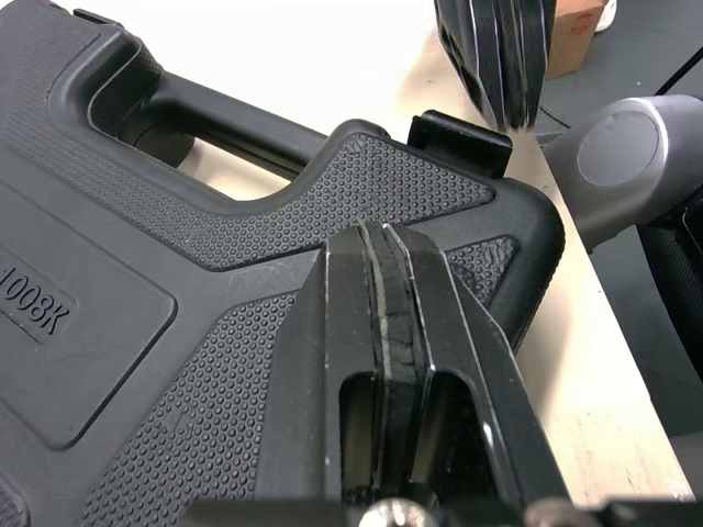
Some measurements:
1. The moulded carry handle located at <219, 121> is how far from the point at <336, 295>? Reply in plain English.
A string stretched from the point at <336, 295> to the moulded carry handle located at <219, 121> would measure 136 mm.
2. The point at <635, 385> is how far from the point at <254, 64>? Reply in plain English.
A string stretched from the point at <254, 64> to the point at <635, 385> would measure 225 mm.
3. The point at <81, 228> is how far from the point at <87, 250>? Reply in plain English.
A string stretched from the point at <87, 250> to the point at <81, 228> would measure 9 mm.
